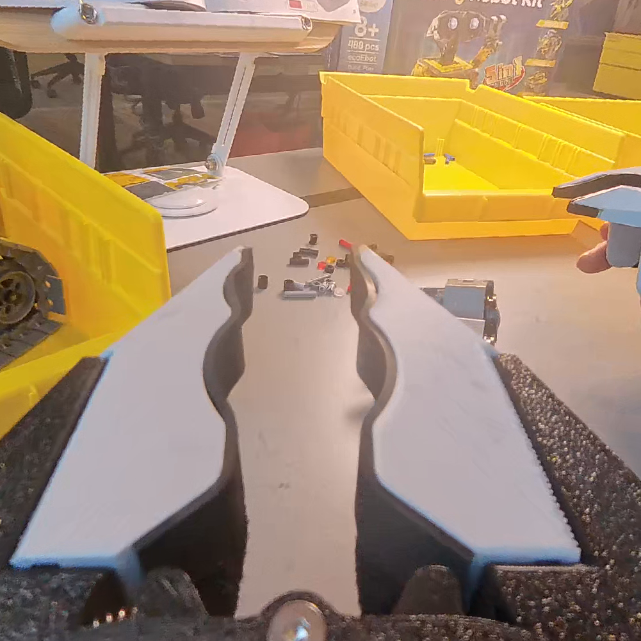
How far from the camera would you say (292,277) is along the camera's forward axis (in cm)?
39.8

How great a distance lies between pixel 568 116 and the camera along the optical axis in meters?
0.53

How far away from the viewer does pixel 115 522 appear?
6.7cm

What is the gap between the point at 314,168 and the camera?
2.080 feet

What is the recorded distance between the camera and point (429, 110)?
689 millimetres

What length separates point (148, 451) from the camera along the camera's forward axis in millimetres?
76

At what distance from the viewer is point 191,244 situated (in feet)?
1.40

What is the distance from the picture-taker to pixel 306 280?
0.40 metres

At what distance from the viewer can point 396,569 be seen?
0.08 m
